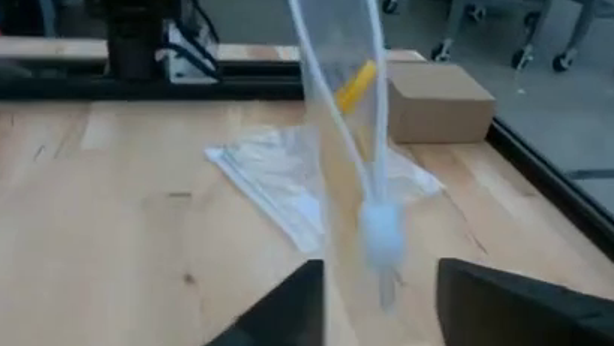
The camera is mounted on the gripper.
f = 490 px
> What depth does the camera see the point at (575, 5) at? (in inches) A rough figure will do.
About 146 in.
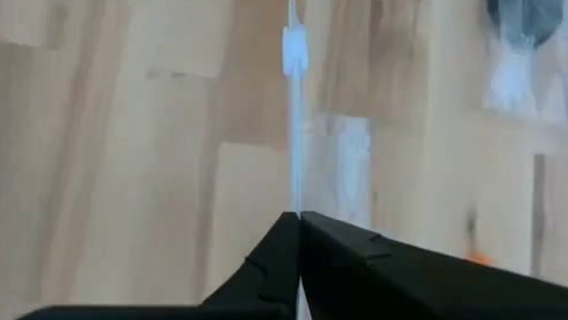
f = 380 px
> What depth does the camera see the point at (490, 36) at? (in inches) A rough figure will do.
About 11 in.
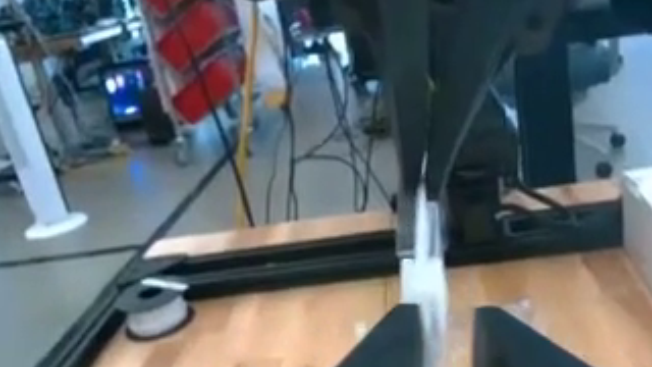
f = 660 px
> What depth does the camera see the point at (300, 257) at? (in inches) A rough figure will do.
About 28 in.
